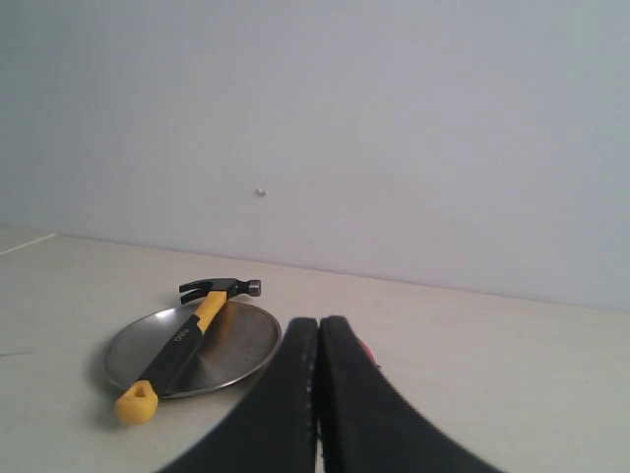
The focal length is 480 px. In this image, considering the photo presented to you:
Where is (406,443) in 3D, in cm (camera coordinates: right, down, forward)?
(1.3, 3.1, 6.7)

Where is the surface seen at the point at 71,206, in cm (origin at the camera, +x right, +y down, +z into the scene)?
(-50.8, -2.2, 102.6)

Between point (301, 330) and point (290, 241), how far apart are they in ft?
2.388

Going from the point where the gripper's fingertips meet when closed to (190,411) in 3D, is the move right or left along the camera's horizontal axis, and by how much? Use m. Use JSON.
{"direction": "left", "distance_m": 0.122}

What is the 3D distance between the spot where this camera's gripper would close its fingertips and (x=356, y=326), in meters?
0.520

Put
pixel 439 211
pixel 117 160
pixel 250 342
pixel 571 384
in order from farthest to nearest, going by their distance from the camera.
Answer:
1. pixel 117 160
2. pixel 439 211
3. pixel 250 342
4. pixel 571 384

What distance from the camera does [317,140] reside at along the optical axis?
75.3 centimetres

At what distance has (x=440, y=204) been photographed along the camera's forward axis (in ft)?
2.291

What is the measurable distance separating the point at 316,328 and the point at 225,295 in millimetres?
572

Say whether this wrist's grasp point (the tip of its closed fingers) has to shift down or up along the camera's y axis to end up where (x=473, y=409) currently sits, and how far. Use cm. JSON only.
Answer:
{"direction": "down", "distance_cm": 14.8}

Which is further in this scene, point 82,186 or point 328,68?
point 82,186

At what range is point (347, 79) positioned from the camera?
2.300 ft

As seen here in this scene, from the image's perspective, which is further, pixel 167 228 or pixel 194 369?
pixel 167 228

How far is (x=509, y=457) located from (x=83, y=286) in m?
0.663

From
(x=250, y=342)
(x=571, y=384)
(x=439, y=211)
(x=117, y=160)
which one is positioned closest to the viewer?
(x=571, y=384)

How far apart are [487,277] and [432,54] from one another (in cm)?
32.0

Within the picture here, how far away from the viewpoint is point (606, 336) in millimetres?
579

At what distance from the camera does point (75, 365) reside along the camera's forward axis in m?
0.569

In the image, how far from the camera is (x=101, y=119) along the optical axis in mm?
917

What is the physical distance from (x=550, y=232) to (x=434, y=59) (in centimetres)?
27.5

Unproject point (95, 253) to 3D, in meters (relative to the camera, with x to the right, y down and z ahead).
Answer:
(-0.417, 0.070, 0.938)

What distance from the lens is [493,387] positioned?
493 mm

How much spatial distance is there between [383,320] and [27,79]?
0.837 meters

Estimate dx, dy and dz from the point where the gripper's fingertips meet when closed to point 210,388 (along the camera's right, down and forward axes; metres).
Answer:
(-0.107, 0.141, 0.377)

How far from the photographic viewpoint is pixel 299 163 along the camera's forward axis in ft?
2.556

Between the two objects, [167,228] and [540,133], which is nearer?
[540,133]

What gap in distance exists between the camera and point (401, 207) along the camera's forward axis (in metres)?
0.725
